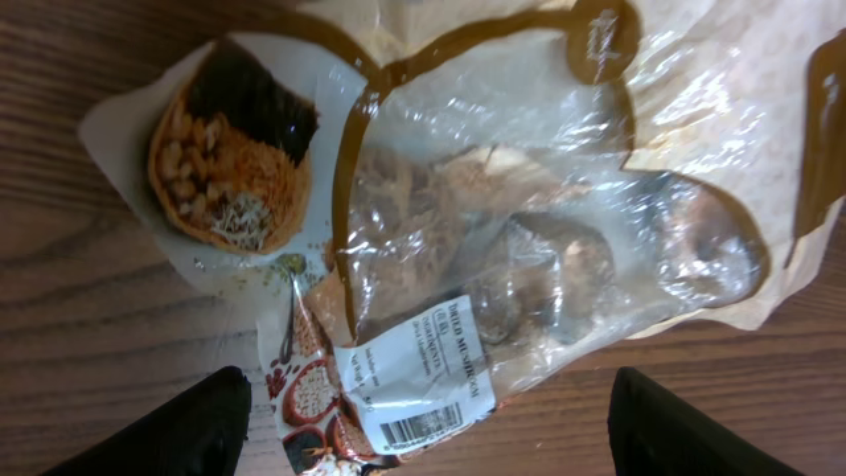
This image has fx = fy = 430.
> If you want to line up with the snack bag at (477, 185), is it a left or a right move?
right
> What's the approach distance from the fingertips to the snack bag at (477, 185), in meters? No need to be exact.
0.04
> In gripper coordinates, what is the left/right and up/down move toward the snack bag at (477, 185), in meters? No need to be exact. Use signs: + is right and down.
(0.01, -0.04)
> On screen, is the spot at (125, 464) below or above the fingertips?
below
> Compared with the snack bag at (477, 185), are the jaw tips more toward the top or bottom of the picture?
bottom
